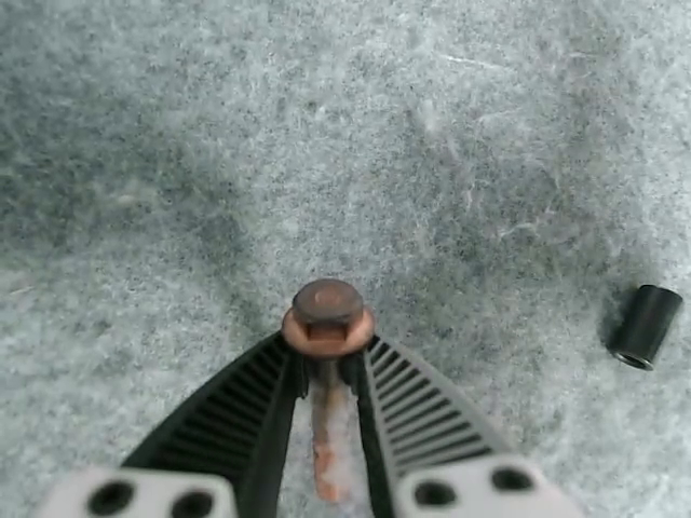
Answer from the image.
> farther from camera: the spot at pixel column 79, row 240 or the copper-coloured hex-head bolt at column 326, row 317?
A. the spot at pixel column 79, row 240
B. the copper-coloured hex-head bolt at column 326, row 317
A.
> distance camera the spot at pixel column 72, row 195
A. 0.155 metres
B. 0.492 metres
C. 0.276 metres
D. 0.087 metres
A.
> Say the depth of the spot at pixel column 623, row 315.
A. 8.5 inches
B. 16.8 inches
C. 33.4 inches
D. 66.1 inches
A.
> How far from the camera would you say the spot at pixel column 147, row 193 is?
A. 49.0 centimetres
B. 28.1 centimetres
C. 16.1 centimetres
C.
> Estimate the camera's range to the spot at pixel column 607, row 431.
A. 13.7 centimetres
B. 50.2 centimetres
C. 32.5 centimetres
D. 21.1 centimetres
D.
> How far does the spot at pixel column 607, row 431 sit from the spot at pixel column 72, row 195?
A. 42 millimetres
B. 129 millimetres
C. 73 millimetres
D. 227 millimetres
D.
